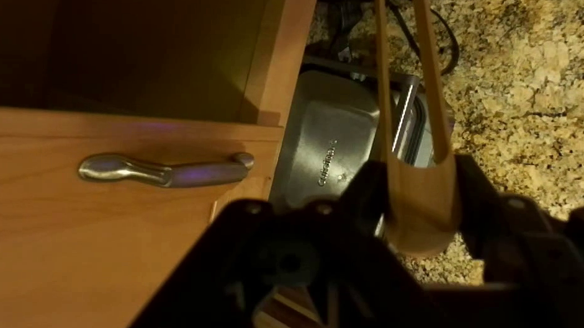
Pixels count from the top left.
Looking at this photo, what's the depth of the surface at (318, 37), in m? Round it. It's roughly 0.89 meters from the lens.
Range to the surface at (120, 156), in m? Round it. Close to 0.24 meters.
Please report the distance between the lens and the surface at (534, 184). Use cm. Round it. The camera is 75 centimeters from the surface at (534, 184).
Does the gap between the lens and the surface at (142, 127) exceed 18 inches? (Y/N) N.
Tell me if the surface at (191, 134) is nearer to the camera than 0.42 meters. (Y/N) Y.
